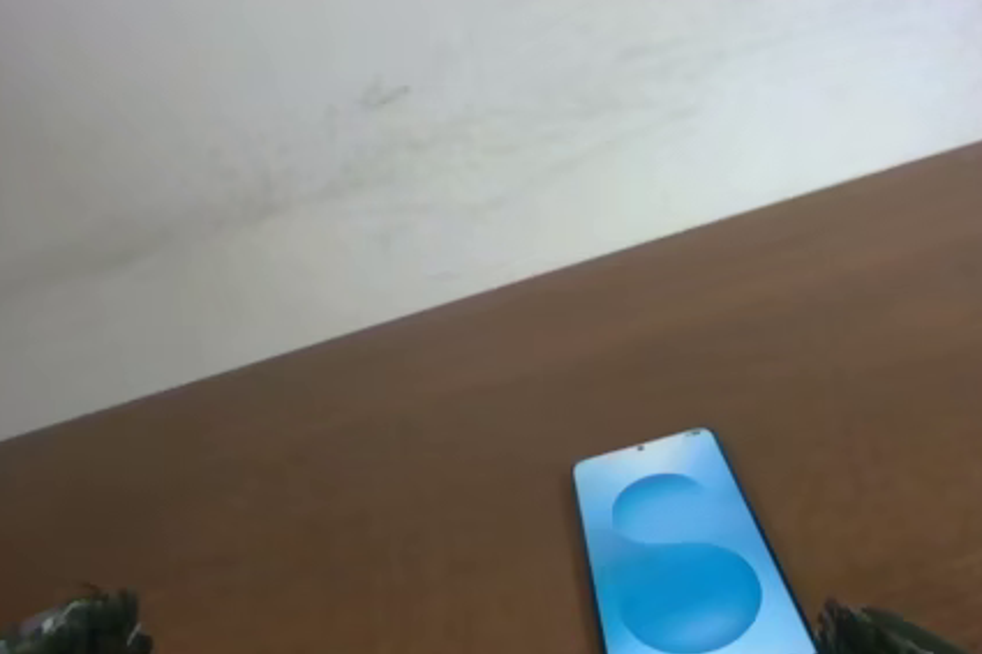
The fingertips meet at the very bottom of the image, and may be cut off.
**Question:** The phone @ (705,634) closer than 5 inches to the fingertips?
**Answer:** Nope

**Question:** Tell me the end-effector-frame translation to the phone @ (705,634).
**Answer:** Right by 3.2 inches, then down by 5.7 inches, then forward by 5.7 inches

